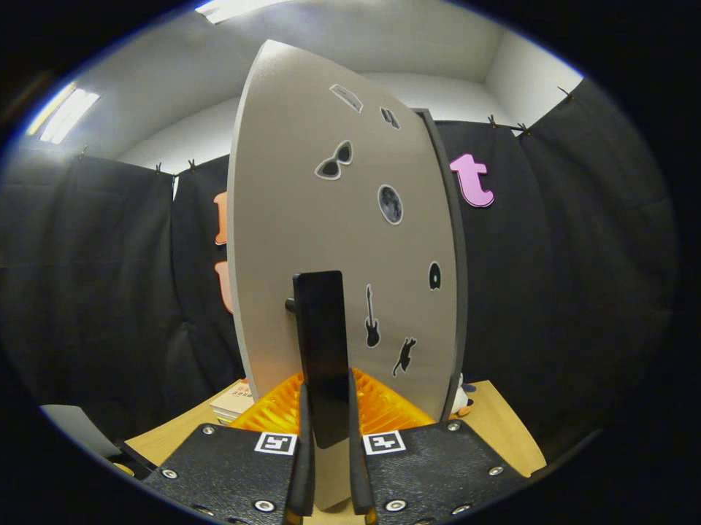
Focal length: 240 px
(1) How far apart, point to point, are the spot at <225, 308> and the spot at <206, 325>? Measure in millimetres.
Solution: around 171 millimetres
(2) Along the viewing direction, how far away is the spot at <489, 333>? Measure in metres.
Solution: around 0.786 metres
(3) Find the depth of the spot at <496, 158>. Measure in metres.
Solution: around 0.786 metres
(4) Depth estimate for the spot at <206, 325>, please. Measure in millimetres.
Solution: around 967 millimetres
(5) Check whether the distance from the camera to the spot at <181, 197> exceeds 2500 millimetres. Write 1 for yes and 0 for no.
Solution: 0
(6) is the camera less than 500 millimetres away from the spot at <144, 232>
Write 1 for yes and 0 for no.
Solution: 0
